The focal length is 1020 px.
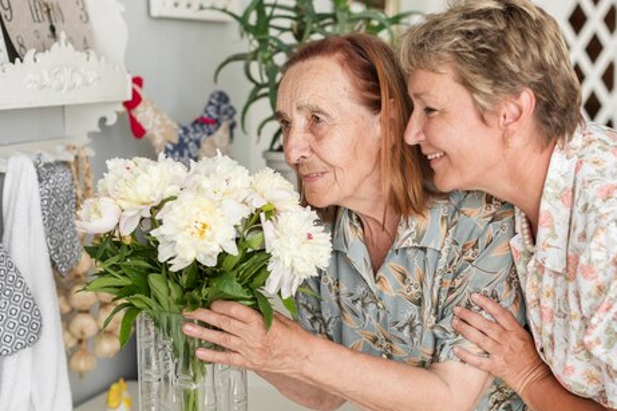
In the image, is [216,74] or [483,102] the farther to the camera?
[216,74]

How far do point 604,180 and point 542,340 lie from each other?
27cm

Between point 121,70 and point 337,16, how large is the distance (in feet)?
2.15

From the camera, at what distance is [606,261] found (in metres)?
1.32

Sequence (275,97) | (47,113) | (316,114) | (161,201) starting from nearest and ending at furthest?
(161,201) < (316,114) < (47,113) < (275,97)

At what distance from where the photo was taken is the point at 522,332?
1.55m

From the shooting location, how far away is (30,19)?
1.72 metres

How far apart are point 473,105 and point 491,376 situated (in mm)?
430

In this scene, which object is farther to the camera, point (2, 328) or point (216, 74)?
point (216, 74)

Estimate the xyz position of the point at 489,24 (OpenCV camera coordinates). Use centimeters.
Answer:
(25, -25, 142)

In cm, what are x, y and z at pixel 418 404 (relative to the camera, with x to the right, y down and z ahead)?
(16, 29, 149)

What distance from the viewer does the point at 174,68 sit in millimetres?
2357

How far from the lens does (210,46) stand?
2530mm

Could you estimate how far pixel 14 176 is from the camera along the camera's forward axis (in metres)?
1.71

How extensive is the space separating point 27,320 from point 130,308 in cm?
36

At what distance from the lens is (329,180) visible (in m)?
1.59

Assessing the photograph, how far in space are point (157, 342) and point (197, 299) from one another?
4.2 inches

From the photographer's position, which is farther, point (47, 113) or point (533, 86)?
point (47, 113)

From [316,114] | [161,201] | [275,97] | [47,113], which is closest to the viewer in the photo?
[161,201]

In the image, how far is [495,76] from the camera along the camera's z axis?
4.64ft

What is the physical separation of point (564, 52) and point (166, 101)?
3.66ft

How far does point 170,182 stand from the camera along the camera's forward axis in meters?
1.33

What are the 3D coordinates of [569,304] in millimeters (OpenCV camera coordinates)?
(364, 138, 1406)
